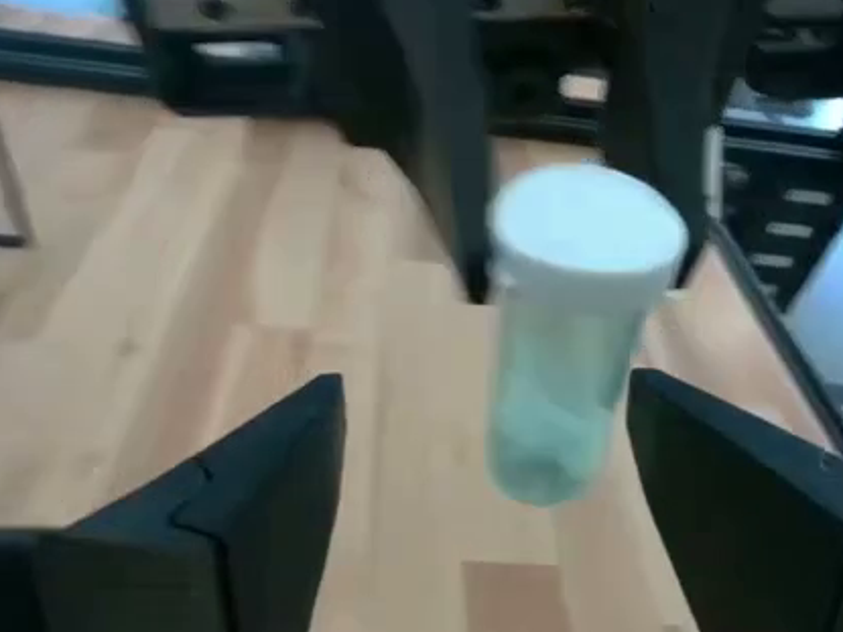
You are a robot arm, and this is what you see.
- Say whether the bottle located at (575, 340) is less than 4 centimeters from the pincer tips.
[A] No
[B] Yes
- [B] Yes
